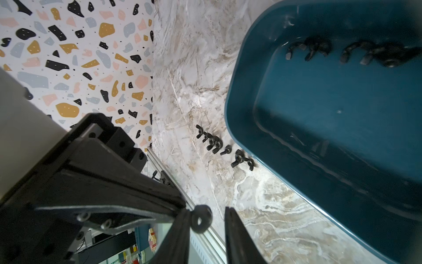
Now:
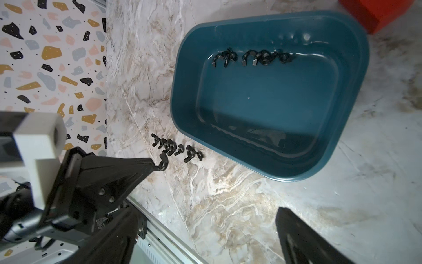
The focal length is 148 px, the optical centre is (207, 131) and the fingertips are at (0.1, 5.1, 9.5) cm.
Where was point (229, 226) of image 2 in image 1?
[277, 249]
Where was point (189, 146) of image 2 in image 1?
[238, 150]
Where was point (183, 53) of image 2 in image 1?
[251, 39]
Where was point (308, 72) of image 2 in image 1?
out of view
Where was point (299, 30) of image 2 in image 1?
out of view
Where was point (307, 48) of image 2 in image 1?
out of view
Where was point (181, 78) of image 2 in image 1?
[242, 74]
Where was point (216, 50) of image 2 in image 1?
[296, 36]
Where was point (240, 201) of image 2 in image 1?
[297, 231]
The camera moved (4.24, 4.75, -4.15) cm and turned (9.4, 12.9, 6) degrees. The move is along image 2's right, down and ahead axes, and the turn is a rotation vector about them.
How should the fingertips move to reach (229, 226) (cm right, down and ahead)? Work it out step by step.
Match in image 1: (277, 249)
Lens distortion: small
Without the rotation = (277, 249) rotated by (-9.4, -12.9, -6) degrees = (260, 273)
Shift in y = 273 - 226 = 47 px
Pixels from centre = 273 - 131 = 142 px
Depth = (focal length × move down - pixels from centre × move ahead) / shift = (148 × 4.75 - 142 × (-4.15)) / 47 = (703 - (-589.3)) / 47 = 1292.3 / 47 = 27.5 cm
Right of the camera ≈ 4.1 cm
Down from the camera ≈ 16.5 cm
Offset = (right, down, depth) - fingertips = (4.1, 16.5, 27.5) - (0.1, 5.1, 9.5) = (4.0, 11.4, 18.0) cm
Between the fingers? no
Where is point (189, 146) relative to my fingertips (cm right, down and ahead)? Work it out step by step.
Match in image 1: (238, 150)
Lens distortion: small
Without the rotation = (238, 150) rotated by (-9.4, -12.9, -6) degrees = (208, 173)
Shift in y = 173 - 146 = 27 px
Pixels from centre = 173 - 131 = 42 px
Depth = (focal length × move down - pixels from centre × move ahead) / shift = (148 × 4.75 - 42 × (-4.15)) / 27 = (703 - (-174.3)) / 27 = 877.3 / 27 = 32.5 cm
Right of the camera ≈ -4.1 cm
Down from the camera ≈ 3.2 cm
Offset = (right, down, depth) - fingertips = (-4.1, 3.2, 32.5) - (0.1, 5.1, 9.5) = (-4.2, -1.9, 23.0) cm
Between the fingers? no
